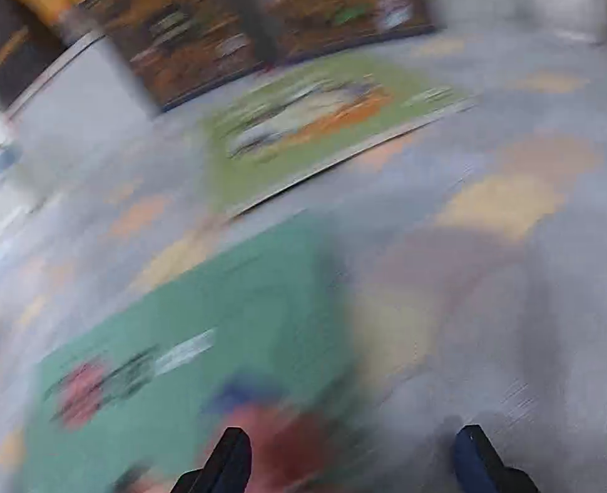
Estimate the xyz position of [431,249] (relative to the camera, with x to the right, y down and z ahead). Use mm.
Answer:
(54, 0, 159)

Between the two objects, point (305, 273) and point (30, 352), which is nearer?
point (305, 273)

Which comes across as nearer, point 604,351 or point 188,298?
point 604,351

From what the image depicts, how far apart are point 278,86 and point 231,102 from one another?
0.069 m

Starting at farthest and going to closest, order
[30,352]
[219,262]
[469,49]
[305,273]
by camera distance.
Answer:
[469,49], [30,352], [219,262], [305,273]

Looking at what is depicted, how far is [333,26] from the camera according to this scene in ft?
1.344

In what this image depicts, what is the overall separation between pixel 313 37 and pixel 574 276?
411mm

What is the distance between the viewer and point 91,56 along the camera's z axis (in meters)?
0.491

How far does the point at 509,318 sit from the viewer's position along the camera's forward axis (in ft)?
0.406

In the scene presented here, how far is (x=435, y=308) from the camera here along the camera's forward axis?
139mm

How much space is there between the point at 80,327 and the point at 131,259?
60 mm

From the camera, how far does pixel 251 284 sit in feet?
0.612

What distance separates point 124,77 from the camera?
521 mm

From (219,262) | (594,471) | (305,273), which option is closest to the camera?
(594,471)

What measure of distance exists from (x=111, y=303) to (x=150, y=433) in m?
0.110

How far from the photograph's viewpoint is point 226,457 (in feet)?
0.309

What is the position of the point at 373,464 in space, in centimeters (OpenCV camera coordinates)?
(2.2, 6.9, 10.7)

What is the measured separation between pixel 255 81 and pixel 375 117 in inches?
10.43

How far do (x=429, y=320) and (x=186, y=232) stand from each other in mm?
170

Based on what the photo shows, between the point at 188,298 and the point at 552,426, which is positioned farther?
the point at 188,298

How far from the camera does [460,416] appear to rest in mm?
107

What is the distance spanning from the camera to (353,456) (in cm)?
11.2

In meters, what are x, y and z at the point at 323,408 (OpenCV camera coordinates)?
(0.007, 0.057, 0.128)
